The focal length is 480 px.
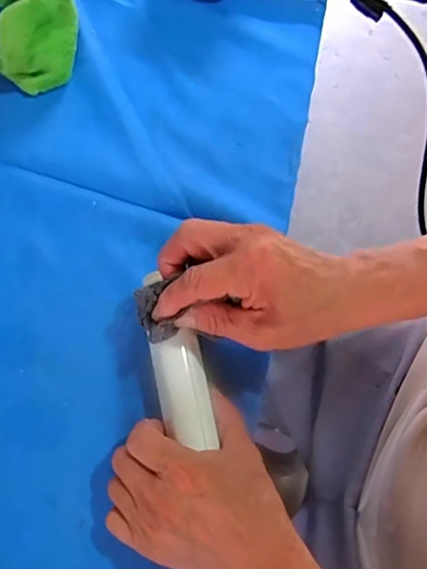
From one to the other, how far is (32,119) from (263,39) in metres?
0.215

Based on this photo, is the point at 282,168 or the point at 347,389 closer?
the point at 282,168

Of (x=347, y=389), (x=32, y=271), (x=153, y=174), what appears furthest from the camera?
(x=347, y=389)

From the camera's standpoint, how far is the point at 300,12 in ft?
1.596

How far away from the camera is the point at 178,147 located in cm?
41.8

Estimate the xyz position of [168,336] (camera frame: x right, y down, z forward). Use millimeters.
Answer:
(-32, 37, 320)

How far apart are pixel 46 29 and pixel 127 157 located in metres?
0.125

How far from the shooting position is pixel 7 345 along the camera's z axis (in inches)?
13.38

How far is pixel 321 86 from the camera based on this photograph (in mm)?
1266

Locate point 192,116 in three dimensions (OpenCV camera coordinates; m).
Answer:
(-0.022, -0.137, 0.435)

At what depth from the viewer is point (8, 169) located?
39.5cm

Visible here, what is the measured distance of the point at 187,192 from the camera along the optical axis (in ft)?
1.319

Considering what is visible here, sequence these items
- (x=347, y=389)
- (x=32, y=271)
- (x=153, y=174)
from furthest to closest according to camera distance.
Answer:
(x=347, y=389), (x=153, y=174), (x=32, y=271)

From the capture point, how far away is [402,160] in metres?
1.180

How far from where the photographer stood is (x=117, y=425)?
0.325 meters

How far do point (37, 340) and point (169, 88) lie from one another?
0.242 metres

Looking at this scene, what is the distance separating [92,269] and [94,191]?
0.065 meters

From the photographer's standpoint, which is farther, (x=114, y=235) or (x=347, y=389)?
(x=347, y=389)

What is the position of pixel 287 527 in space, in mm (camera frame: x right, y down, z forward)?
(44, 150, 282)

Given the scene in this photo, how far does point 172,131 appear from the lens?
1.391 feet

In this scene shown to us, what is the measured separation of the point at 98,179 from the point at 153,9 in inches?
7.03

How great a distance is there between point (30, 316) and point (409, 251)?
264 millimetres
